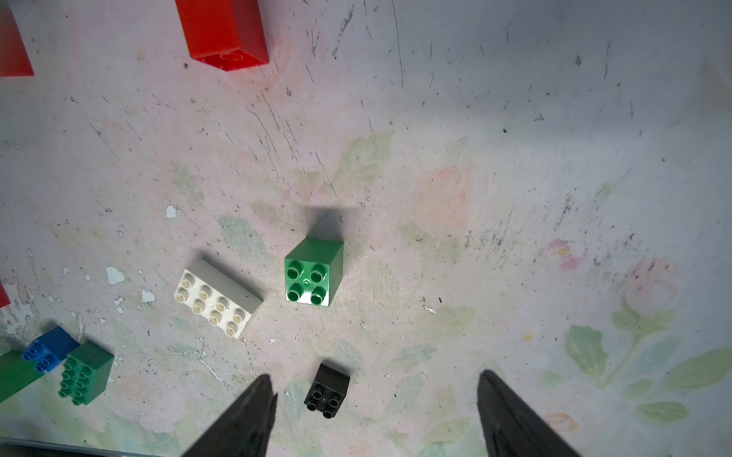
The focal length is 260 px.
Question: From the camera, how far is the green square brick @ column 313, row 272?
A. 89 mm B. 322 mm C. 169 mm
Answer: C

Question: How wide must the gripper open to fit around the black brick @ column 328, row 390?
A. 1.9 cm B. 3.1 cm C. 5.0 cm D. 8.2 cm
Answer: B

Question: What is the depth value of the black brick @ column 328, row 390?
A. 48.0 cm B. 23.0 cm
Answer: B

